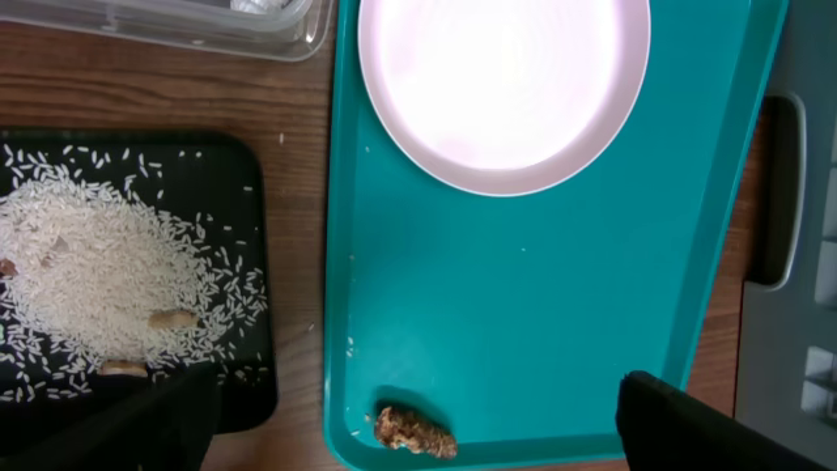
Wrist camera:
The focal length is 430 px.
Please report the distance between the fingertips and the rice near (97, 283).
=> I'd put it at 25.8 centimetres.
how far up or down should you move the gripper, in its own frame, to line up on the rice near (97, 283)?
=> Shift 6.8 centimetres down.
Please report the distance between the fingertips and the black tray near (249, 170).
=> I'd put it at 21.3 centimetres.
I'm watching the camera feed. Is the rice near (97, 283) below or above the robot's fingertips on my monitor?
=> In the picture, the rice near (97, 283) is above the robot's fingertips.
